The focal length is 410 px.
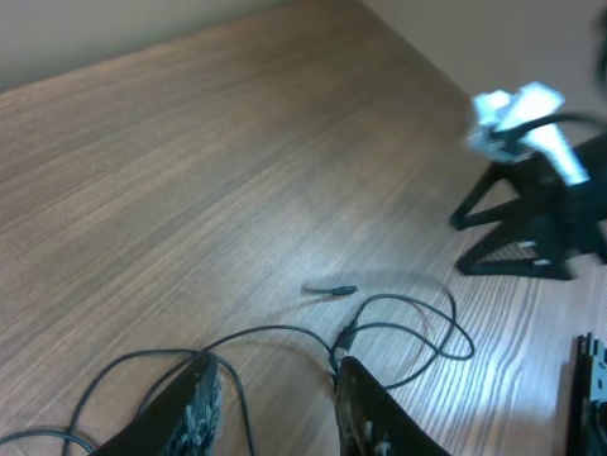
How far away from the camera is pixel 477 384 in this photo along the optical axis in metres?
0.495

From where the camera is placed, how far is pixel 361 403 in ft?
0.230

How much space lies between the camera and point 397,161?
661 millimetres

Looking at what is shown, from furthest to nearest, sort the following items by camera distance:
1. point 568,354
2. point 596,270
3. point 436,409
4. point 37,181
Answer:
point 596,270 → point 568,354 → point 436,409 → point 37,181

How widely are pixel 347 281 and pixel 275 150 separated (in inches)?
7.79

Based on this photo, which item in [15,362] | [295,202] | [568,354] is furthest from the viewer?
[568,354]

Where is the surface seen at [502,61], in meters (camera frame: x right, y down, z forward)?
(0.406, -0.340, 0.854)

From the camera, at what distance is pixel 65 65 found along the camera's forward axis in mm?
462

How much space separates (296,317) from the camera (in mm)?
430

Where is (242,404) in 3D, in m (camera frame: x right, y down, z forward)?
(-0.054, 0.156, 0.358)

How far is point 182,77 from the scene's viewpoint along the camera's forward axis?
53.8 centimetres

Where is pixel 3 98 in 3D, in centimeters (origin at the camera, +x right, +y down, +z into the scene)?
(-30.9, -13.3, 40.3)

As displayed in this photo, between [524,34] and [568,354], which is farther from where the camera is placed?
[524,34]

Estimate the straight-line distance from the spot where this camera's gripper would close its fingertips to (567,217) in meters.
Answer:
0.257

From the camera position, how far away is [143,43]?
0.542 meters

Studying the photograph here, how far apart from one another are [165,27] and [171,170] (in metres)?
0.241

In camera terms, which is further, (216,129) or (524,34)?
(524,34)

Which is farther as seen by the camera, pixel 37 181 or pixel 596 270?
pixel 596 270

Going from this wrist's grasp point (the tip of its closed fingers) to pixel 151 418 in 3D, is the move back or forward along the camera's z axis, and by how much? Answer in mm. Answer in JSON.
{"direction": "back", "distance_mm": 33}

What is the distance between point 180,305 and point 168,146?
19.5cm

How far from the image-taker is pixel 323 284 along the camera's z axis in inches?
18.40

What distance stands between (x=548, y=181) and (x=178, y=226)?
327 mm

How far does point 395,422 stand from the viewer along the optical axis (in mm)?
64

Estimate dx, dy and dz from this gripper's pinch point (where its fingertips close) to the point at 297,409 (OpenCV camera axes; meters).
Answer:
(0.000, 0.134, 0.284)

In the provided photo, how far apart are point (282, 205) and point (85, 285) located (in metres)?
0.237

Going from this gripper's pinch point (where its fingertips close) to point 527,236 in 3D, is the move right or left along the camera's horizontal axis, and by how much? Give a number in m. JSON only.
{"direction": "right", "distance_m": 0.160}

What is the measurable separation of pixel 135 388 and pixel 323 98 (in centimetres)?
50.4
